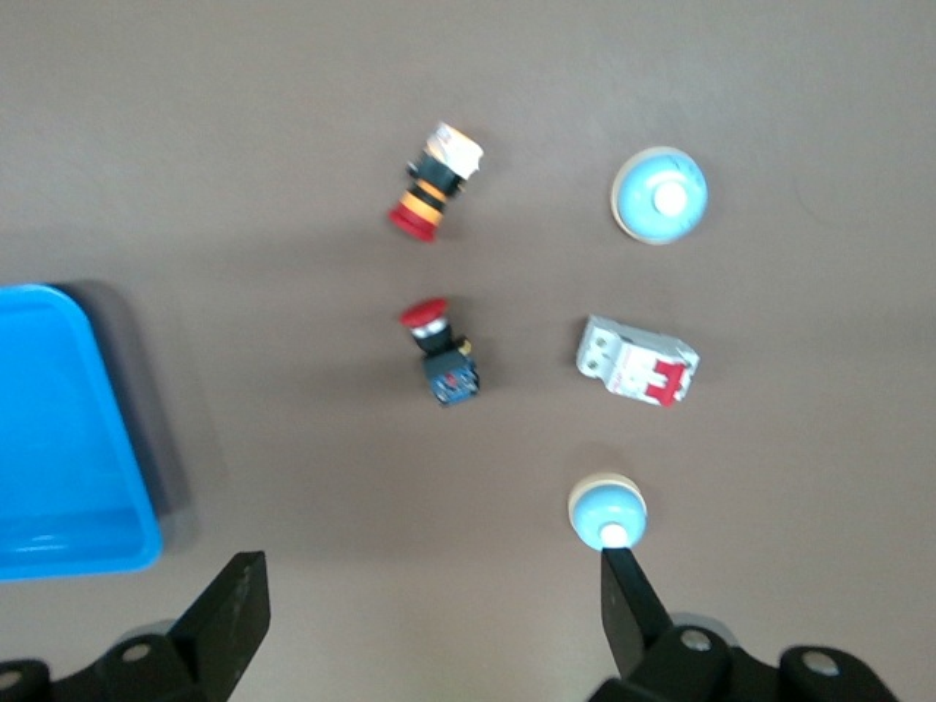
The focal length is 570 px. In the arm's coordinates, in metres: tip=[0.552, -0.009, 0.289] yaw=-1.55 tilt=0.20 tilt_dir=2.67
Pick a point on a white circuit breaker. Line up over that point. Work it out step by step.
White circuit breaker: pixel (648, 366)
Where the gripper would land: (488, 321)
Offset right in the picture: about 0.111 m
Offset up in the picture: about -0.015 m
Picture right, in the arm's axes = (cos(yaw), sin(yaw)) = (cos(-1.55), sin(-1.55)) = (0.021, -1.000)
Picture up, in the arm's axes = (-sin(yaw), cos(yaw)) = (1.000, 0.021)
Move = offset right * picture right + offset up * picture up = 0.111 * (0.021, -1.000) + (-0.015) * (1.000, 0.021) = (-0.013, -0.111) m
Target = tip + move = (0.552, -0.009) + (-0.013, -0.111) = (0.539, -0.120) m
Length of the move = sqrt((-0.013)^2 + (-0.111)^2) = 0.112 m
Lined up already (within 0.02 m)? 0.112 >= 0.02, so no
